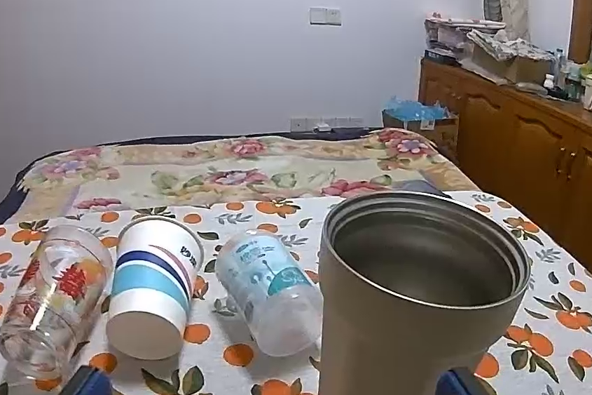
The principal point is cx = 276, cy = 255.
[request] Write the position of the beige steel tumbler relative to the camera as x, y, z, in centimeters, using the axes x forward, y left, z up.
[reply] [15.3, -4.3, -3.6]
